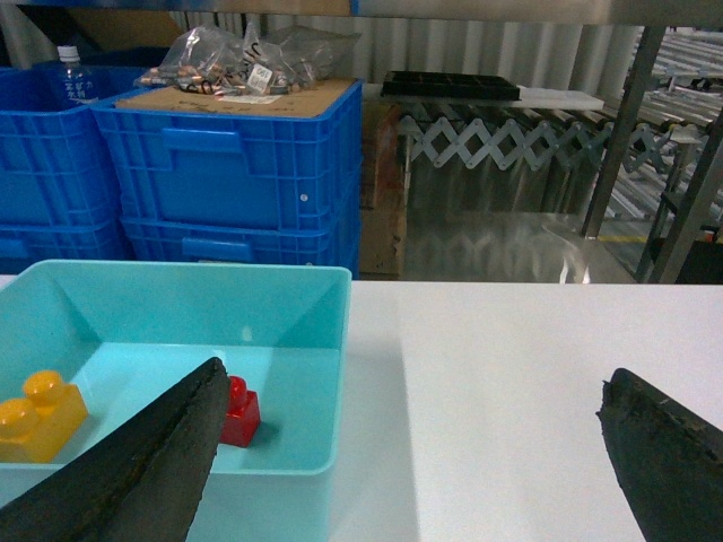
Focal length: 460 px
Spatially speaking, is the red block at <242, 422> on the right-hand side of the gripper? Return a boolean.
False
If the red block at <242, 422> is your reference, is the teal blue box at <277, 305> up or down in this image?
Up
To avoid a collision with the teal blue box at <277, 305>, should the gripper sidestep left or right?
Right
Is 70 cm of forward travel too little to carry the fingertips to the point where they line up with the teal blue box at <277, 305>? Return a boolean.
False
Can you tell me whether moving the gripper 40 cm forward would bring its fingertips beyond the red block at <242, 422>? Return a boolean.
True
